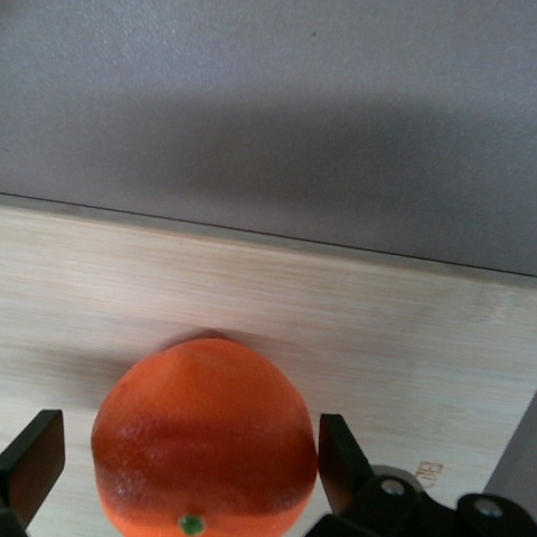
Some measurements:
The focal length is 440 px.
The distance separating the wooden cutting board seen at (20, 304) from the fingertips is three inches.
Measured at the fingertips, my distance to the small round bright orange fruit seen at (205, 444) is two inches.
